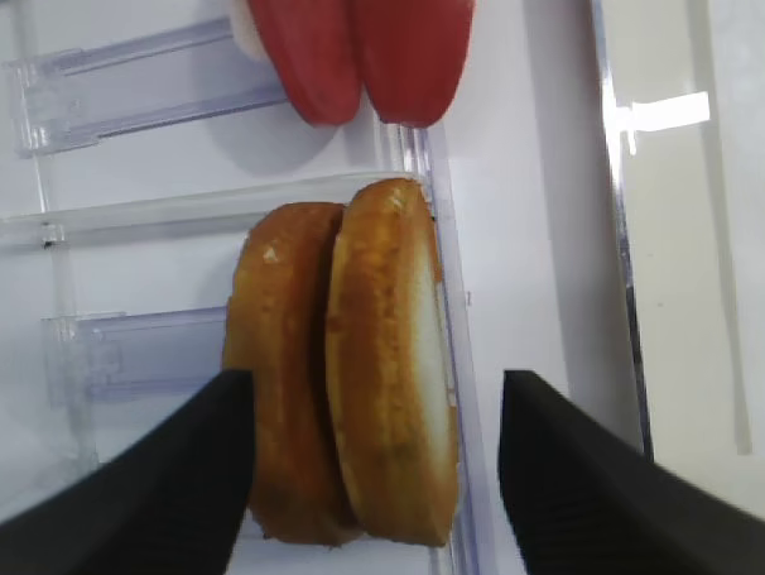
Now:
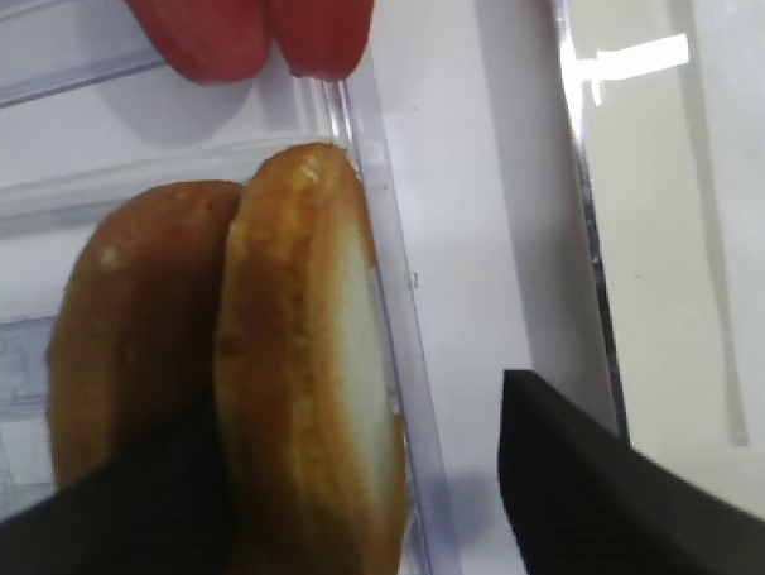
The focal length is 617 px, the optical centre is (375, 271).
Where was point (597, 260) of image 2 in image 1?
[629, 286]
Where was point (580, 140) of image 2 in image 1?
[618, 185]
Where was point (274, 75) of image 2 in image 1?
[359, 122]
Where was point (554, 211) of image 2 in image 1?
[593, 244]
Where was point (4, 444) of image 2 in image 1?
[94, 425]
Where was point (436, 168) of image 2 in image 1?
[492, 203]
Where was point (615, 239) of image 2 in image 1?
[644, 270]
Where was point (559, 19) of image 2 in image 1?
[604, 80]
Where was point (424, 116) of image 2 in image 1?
[484, 160]
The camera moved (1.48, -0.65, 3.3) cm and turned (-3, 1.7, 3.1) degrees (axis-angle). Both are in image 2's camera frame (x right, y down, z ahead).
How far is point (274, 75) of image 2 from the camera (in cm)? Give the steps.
Same point in image 1: (359, 122)
Lens distortion: small
Without the rotation = (359, 122) rotated by (3, -1.7, -3.1) degrees = (331, 89)
Disparity in x = 331 - 274 = 57 px
Pixels from centre = 331 - 375 = -44 px
Depth = (focal length * move right - pixels from centre * move ahead) / disparity = (617 * 1.48 - (-44) * 3.3) / 57 = (913.16 - (-145.2)) / 57 = 1058.36 / 57 = 18.6 cm
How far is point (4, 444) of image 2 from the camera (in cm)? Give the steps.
Same point in image 1: (94, 425)
Lens distortion: small
Without the rotation = (94, 425) rotated by (3, -1.7, -3.1) degrees = (83, 408)
Disparity in x = 83 - 4 = 79 px
Pixels from centre = 83 - 375 = -292 px
Depth = (focal length * move right - pixels from centre * move ahead) / disparity = (617 * 1.48 - (-292) * 3.3) / 79 = (913.16 - (-963.6)) / 79 = 1876.76 / 79 = 23.8 cm
